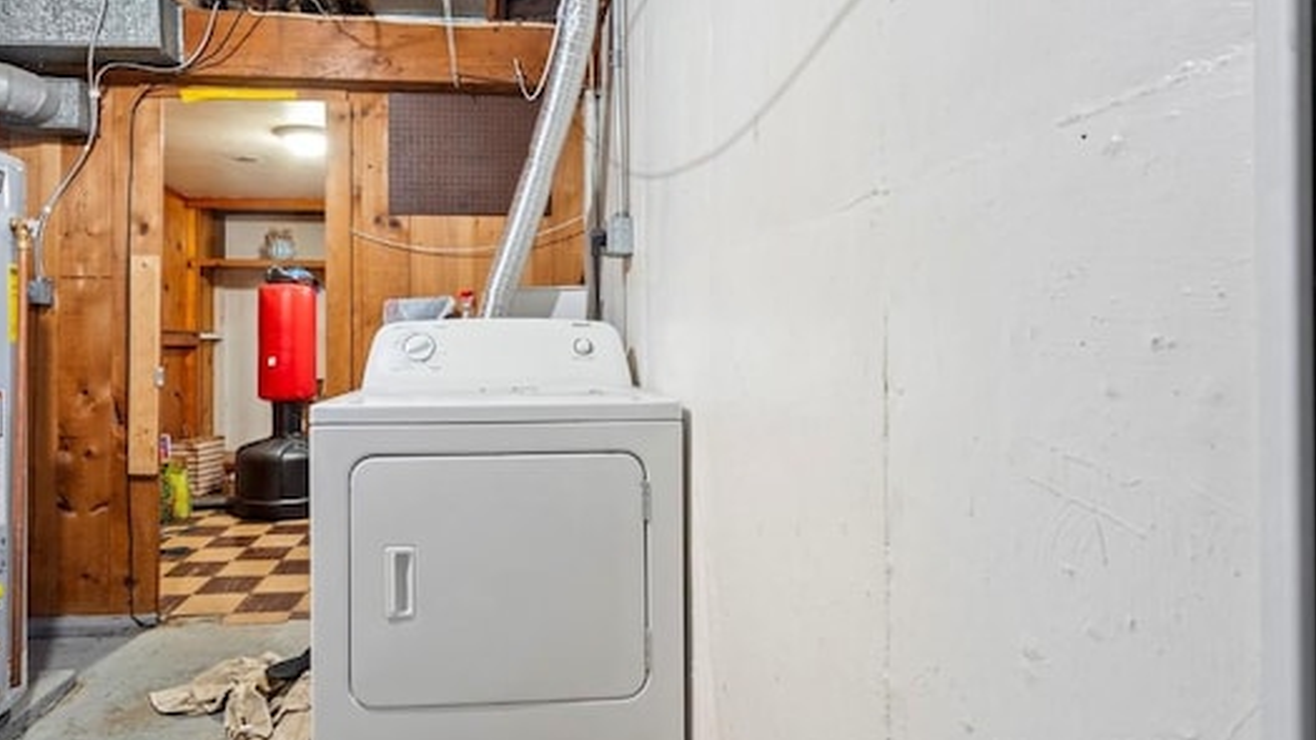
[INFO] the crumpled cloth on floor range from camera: 182 cm.
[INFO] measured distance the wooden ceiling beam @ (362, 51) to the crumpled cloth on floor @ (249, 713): 160 cm.
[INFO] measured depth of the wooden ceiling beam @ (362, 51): 234 cm.
